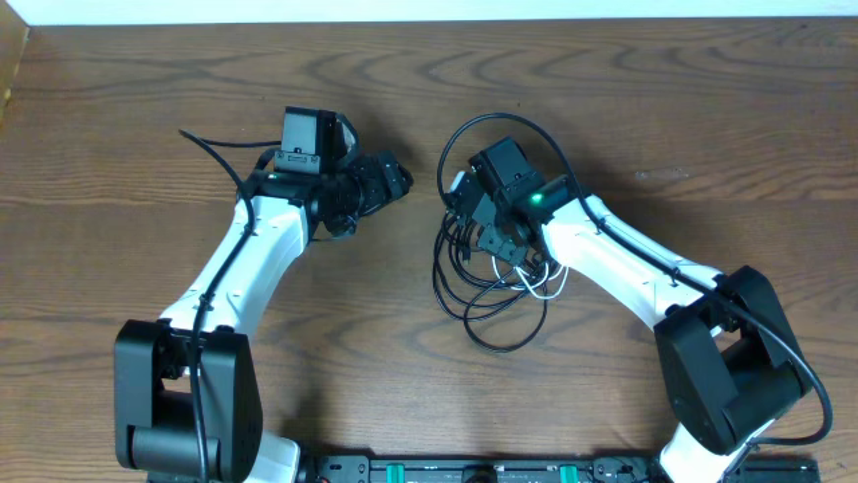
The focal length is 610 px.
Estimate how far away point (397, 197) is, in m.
0.77
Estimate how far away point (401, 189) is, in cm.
76.5
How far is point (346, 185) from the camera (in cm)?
73.4
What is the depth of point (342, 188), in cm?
72.6
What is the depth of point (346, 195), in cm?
73.1
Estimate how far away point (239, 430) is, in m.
0.45
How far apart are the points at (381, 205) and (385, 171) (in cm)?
4.6
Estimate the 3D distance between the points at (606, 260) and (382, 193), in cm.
31.1
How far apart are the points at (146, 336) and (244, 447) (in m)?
0.11
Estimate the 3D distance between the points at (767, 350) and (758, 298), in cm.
5.2
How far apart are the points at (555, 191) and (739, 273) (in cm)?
21.2
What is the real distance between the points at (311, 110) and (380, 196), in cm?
14.8
